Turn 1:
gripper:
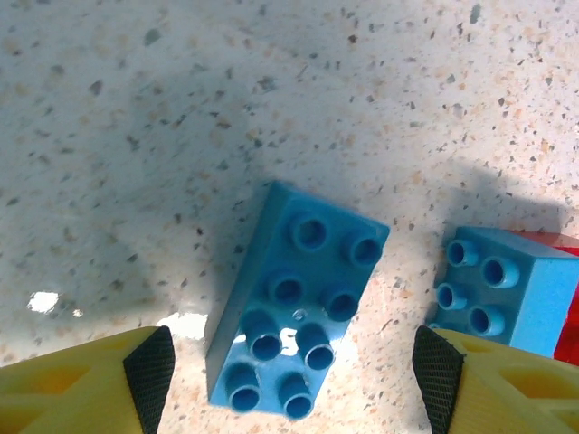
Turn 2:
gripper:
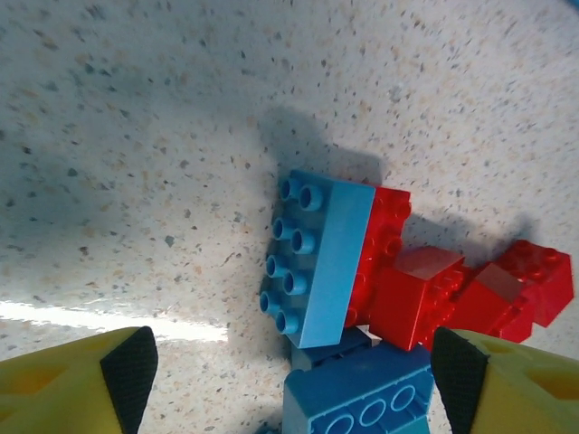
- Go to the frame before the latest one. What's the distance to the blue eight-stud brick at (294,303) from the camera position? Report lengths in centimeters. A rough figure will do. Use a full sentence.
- Measured from the camera, the blue eight-stud brick at (294,303) is 10 cm away.
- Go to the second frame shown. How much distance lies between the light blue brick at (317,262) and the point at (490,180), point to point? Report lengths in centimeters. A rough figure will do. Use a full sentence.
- From the light blue brick at (317,262) to the point at (490,180) it is 14 cm.
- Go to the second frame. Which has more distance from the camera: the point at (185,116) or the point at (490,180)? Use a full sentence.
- Comparing the point at (185,116) and the point at (490,180), the more distant object is the point at (490,180).
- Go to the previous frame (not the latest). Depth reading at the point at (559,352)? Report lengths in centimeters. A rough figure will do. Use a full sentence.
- Measured from the camera, the point at (559,352) is 12 cm away.
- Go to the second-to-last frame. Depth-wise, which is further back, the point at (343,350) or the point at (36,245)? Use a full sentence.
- Out of the point at (343,350) and the point at (36,245), the one further from the camera is the point at (343,350).
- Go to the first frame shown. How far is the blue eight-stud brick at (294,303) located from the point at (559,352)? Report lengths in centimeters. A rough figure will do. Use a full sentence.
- The distance separating the blue eight-stud brick at (294,303) and the point at (559,352) is roughly 10 cm.
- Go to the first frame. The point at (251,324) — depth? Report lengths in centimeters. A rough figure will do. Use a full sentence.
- The distance between the lens and the point at (251,324) is 10 cm.
